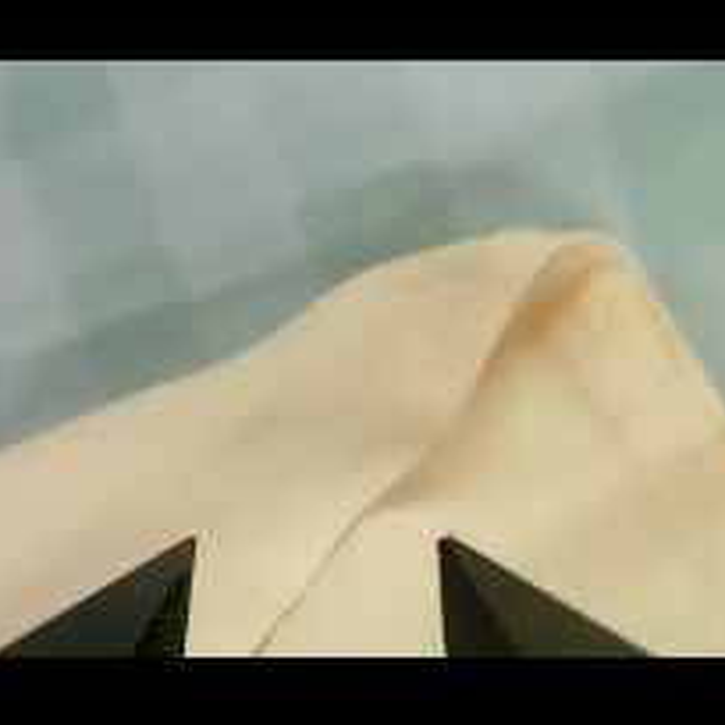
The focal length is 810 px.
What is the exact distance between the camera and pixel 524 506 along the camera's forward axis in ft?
0.724

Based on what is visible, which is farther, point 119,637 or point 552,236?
point 552,236

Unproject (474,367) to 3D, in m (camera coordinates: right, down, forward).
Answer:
(0.029, 0.001, 0.215)

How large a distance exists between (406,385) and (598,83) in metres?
0.085

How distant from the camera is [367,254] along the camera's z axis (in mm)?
217

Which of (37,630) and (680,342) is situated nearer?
(37,630)

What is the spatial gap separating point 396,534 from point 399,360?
0.052m

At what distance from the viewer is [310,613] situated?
9.48 inches

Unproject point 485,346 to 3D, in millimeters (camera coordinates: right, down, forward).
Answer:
(31, -4, 213)

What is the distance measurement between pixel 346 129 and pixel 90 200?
0.263ft

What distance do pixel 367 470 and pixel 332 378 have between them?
28mm

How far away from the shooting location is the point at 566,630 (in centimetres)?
14.1

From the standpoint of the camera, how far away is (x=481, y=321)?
0.212 meters

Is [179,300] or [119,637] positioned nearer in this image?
[119,637]

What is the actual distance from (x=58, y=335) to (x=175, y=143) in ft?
0.237

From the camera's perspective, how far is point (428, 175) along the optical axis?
0.209 metres

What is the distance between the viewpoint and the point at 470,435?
0.222 metres

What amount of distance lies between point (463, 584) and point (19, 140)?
0.179 m

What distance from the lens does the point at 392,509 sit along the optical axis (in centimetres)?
23.2

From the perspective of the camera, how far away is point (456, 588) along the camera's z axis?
17.8cm

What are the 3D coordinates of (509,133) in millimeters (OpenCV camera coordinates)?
(35, -55, 202)
